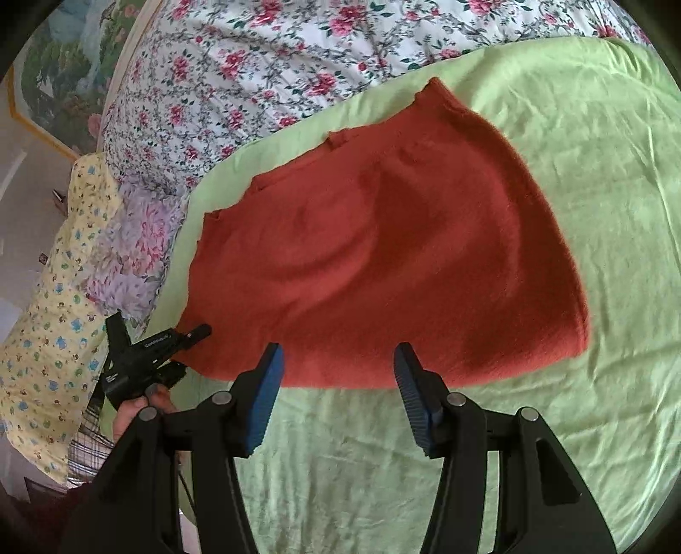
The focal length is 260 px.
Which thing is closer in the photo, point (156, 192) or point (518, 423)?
point (518, 423)

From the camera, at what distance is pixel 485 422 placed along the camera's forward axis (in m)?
0.062

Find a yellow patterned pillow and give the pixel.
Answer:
(55, 298)

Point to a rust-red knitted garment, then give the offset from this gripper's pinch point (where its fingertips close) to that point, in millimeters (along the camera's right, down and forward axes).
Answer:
(383, 264), offset (38, -52, 95)

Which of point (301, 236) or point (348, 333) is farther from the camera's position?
point (301, 236)

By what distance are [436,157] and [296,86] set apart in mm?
246

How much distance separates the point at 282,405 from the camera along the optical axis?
23.8cm

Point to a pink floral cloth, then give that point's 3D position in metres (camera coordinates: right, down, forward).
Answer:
(128, 247), at (-0.555, -0.091, 0.527)

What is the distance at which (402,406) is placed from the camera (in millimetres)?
171

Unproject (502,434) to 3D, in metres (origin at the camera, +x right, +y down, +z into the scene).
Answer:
(0.052, 0.048, 0.061)

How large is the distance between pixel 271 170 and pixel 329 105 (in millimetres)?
135

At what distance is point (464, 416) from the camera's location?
0.065 m

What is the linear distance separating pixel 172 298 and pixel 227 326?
291 mm

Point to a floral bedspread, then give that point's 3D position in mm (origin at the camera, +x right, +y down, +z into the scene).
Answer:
[277, 64], at (-85, -303, 266)

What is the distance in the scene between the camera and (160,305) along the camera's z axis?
54.0 centimetres

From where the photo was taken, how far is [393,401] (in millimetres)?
177

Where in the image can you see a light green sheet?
(596,171)

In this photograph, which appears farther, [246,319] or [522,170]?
[246,319]

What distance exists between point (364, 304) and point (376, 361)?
0.174 ft

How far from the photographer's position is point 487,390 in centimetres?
13.7

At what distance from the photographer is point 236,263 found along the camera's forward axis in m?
0.358

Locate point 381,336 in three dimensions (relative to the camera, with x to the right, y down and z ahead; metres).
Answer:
(0.031, 0.039, 0.186)
